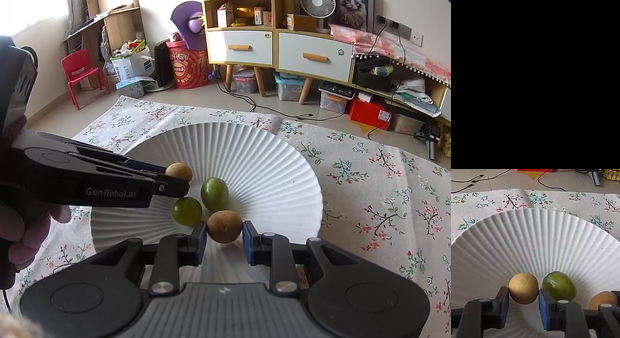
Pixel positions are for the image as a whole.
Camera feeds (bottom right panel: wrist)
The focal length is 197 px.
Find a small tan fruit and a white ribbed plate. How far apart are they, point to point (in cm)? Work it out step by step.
Small tan fruit: at (524, 288), depth ≈ 14.7 cm
White ribbed plate: at (503, 236), depth ≈ 20.1 cm
Difference across the image ≈ 4.7 cm
Depth difference = 20.1 - 14.7 = 5.4 cm
Total distance = sqrt(difference across the image^2 + depth difference^2) = sqrt(4.7^2 + 5.4^2) = 7.2 cm
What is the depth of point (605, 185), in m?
1.216
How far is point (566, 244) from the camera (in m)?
0.221
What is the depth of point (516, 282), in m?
0.150
